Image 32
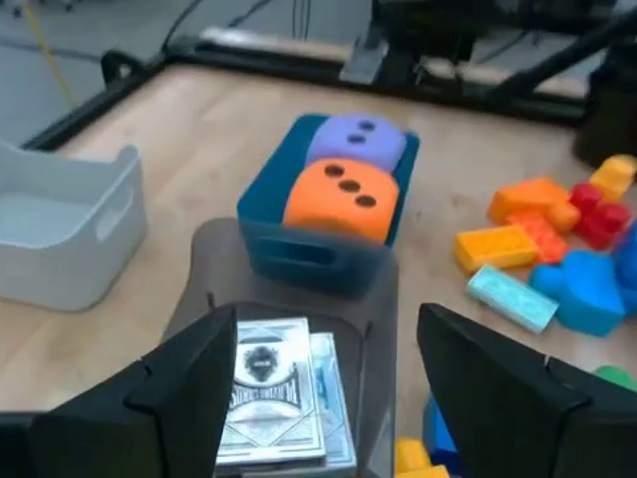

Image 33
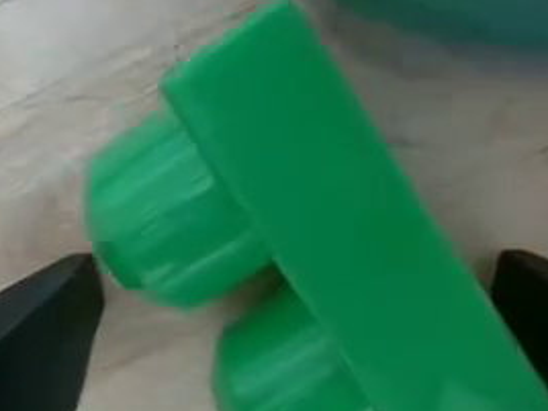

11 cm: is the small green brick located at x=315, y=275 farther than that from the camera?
no
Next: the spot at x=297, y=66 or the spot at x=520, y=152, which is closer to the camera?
The spot at x=297, y=66, I think.
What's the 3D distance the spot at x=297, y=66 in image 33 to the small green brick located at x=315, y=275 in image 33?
Somewhere around 2.5 cm.
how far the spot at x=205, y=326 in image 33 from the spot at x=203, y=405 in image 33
Straight line: 1.4 cm.
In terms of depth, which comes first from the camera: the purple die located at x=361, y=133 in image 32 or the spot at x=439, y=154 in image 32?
The purple die located at x=361, y=133 in image 32, it seems.
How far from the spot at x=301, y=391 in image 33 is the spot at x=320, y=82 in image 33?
~4.3 cm
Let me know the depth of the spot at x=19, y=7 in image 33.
Estimated at 10.2 cm.
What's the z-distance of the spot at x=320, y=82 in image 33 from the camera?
The depth is 7.5 cm.
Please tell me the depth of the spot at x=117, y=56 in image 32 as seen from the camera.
The spot at x=117, y=56 in image 32 sits about 61.9 cm away.
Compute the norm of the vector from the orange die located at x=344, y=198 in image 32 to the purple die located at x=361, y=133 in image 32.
roughly 10.0 cm
